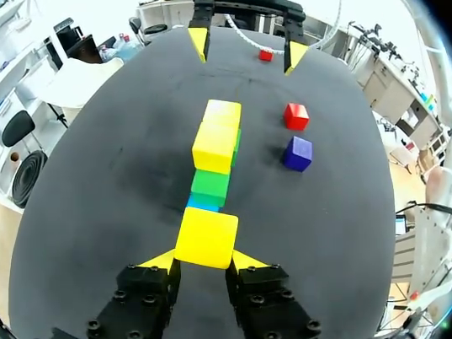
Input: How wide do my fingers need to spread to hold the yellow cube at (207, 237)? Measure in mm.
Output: 31
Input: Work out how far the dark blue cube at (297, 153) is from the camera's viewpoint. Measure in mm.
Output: 198
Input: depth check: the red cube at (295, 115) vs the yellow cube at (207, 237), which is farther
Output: red cube
